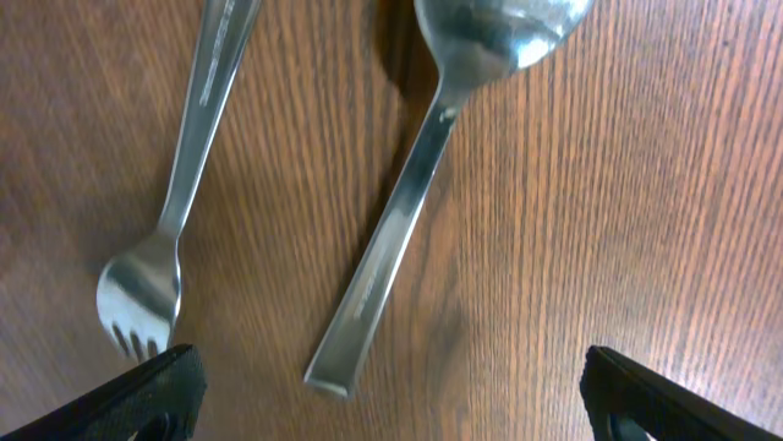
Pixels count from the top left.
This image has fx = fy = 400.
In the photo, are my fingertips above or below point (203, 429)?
Above
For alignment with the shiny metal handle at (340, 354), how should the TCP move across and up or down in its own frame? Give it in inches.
0.7 in to the left / 1.4 in down
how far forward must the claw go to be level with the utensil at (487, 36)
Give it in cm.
2.5 cm
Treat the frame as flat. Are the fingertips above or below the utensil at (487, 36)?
Below
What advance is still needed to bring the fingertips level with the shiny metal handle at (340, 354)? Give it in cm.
4.2 cm
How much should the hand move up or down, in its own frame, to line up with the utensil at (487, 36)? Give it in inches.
2.8 in up
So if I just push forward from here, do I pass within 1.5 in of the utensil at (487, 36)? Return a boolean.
False
